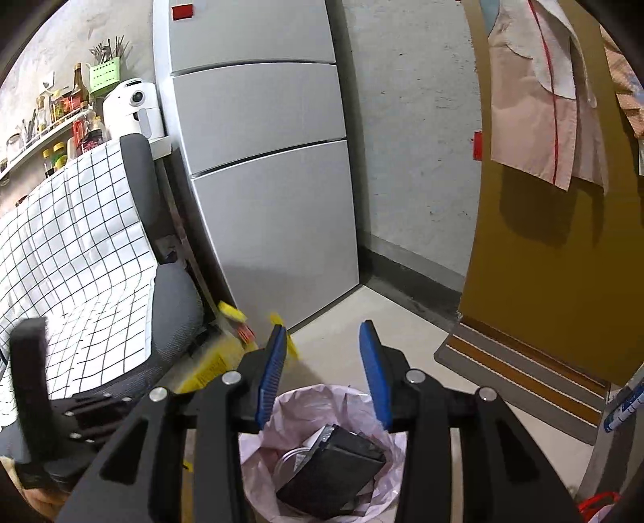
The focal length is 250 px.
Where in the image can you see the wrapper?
(205, 368)

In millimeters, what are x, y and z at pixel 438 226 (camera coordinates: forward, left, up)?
(724, -374, 144)

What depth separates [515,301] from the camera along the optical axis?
1.787 feet

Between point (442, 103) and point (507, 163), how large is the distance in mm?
312

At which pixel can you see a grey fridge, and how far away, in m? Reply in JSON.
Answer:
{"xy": [262, 161], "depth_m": 0.585}

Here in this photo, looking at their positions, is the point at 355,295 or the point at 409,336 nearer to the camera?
the point at 409,336

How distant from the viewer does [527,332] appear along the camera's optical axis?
1.806ft

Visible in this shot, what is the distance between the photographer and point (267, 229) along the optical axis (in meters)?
0.676

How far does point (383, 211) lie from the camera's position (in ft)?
2.889

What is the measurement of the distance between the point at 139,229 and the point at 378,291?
2.919ft

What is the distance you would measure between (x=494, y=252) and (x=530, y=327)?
27.6cm

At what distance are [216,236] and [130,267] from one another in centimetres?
24.2

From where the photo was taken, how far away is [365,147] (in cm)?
79.6

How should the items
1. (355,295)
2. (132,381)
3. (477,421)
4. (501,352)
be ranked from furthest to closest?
(355,295) > (501,352) > (132,381) > (477,421)

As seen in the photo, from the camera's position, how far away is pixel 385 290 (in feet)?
3.319

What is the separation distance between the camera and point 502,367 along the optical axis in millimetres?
596

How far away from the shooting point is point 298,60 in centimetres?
51.1

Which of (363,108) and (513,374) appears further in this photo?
(363,108)

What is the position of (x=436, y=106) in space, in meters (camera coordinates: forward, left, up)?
(0.526, -0.321, 0.461)
